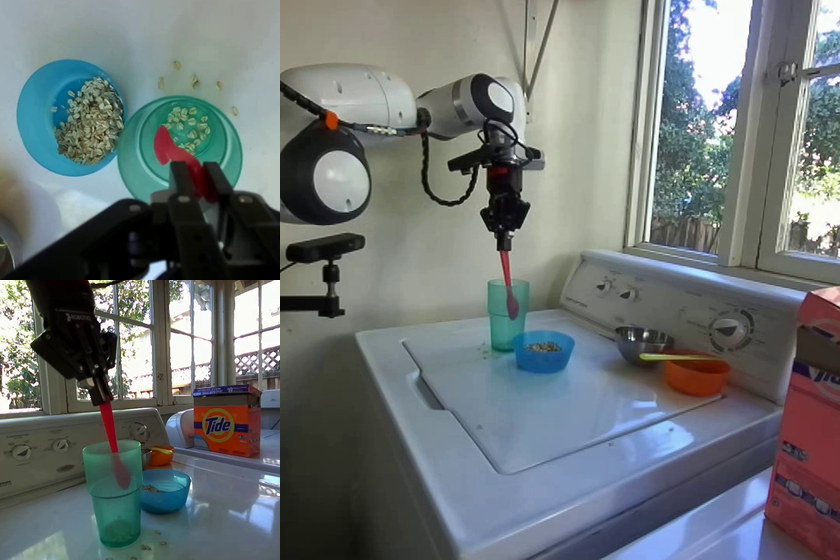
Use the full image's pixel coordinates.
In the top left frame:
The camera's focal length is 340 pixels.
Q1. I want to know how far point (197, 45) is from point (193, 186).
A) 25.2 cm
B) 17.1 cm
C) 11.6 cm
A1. A)

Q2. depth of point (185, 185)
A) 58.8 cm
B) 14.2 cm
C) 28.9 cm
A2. B)

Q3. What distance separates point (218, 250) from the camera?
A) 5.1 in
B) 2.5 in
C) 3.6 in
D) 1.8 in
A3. C)

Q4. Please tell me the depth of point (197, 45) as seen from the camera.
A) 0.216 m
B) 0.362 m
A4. B)

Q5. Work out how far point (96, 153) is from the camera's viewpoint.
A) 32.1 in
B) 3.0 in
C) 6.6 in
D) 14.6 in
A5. D)

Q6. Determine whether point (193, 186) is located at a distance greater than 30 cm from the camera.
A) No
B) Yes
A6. A)

